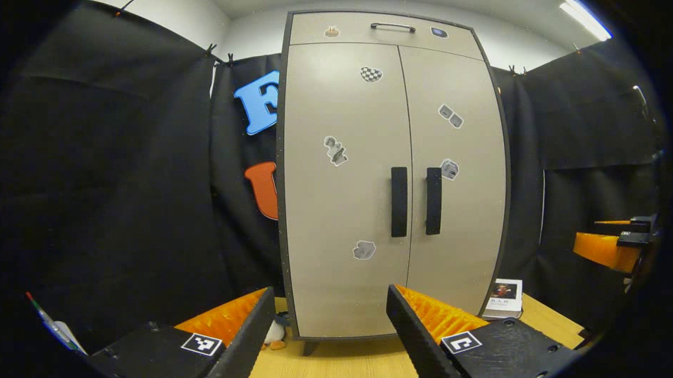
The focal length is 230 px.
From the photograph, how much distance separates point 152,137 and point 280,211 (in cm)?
62.2

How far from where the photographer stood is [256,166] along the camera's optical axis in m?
1.01

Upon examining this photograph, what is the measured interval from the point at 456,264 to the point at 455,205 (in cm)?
15.1

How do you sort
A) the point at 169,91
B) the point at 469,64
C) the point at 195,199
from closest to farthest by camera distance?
the point at 469,64
the point at 169,91
the point at 195,199

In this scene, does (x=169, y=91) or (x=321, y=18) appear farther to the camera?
(x=169, y=91)

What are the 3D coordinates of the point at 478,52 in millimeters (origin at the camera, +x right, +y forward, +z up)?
(367, 398, 401)

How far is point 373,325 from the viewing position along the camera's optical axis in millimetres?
445

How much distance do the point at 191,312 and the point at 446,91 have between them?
1211 mm

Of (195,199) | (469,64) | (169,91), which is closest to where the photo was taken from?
(469,64)

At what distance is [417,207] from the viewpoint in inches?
16.55

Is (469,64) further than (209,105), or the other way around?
(209,105)

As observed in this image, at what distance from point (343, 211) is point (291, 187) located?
0.365ft

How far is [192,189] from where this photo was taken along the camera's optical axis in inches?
31.64

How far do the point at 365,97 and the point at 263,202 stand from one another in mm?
774

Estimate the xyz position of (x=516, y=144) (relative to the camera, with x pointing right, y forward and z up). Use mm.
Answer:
(909, 870, 260)

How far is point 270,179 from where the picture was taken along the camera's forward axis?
1.01 metres

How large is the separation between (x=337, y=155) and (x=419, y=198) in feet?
0.60

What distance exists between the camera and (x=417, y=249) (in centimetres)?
42.7

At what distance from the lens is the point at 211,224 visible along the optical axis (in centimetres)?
90.8

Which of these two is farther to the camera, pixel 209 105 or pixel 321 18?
pixel 209 105

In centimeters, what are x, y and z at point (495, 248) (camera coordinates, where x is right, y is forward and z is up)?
(37.1, 42.1, -15.6)

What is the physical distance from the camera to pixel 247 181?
101.3 cm

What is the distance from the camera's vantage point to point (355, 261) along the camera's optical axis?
1.418 ft
